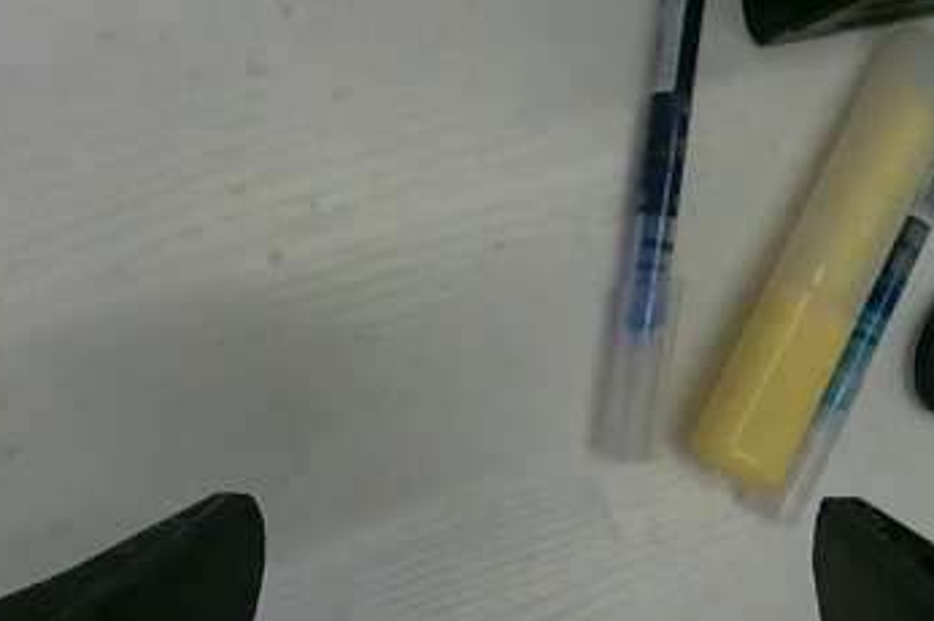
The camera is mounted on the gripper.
Seen from the camera, does reaching the blue pen seen at x=657, y=147 from its right put the hand between the yellow highlighter seen at x=813, y=295 and the blue pen seen at x=657, y=147? Return JSON.
Answer: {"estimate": "yes"}
Which way, right or left, should the view swing so the shot moves off the yellow highlighter seen at x=813, y=295 and onto the blue pen seen at x=657, y=147? Return JSON.
Answer: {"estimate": "left"}
